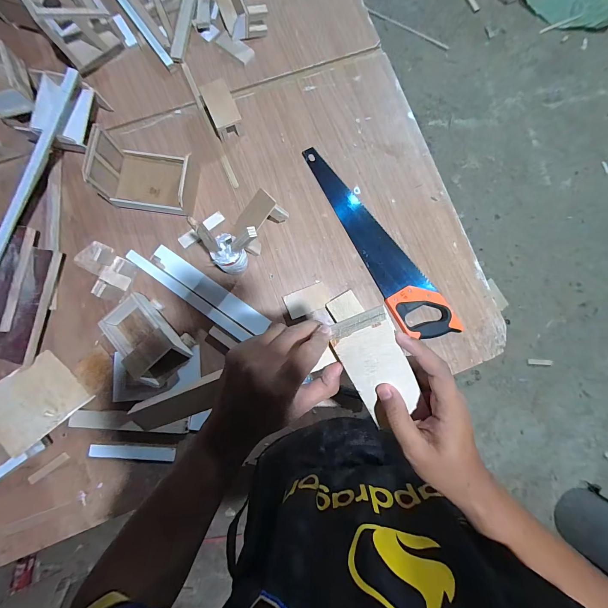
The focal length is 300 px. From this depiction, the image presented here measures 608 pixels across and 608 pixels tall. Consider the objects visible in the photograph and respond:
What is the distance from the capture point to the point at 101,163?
57.9 centimetres

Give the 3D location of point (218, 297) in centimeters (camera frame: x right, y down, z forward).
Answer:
(-18.3, -1.6, 64.5)

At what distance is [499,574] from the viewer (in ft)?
0.707

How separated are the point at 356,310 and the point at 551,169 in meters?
1.624

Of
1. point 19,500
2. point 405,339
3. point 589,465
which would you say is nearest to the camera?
point 405,339

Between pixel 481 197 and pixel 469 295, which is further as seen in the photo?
pixel 481 197

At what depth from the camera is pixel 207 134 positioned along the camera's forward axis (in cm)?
68.0

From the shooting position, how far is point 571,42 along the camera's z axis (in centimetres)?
153.5

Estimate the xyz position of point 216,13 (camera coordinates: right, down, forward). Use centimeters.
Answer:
(-20.4, -68.7, 69.6)

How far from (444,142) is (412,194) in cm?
107.1

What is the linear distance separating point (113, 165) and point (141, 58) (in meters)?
0.289

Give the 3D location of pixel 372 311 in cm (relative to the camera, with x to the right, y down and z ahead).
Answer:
(6.5, 0.6, 27.6)

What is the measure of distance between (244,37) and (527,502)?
2030 millimetres

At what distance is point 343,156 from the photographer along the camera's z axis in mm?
692

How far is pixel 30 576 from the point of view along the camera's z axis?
1.123 m

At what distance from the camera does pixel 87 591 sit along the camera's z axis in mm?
271

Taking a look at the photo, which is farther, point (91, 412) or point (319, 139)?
point (319, 139)

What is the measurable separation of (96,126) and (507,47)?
6.557ft

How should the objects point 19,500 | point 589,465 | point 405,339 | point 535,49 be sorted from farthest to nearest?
point 535,49
point 589,465
point 19,500
point 405,339

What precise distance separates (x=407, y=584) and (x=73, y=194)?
0.856 m

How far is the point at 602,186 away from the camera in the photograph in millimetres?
1524

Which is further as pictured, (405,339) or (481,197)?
(481,197)

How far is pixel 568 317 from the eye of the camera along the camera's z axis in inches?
57.34
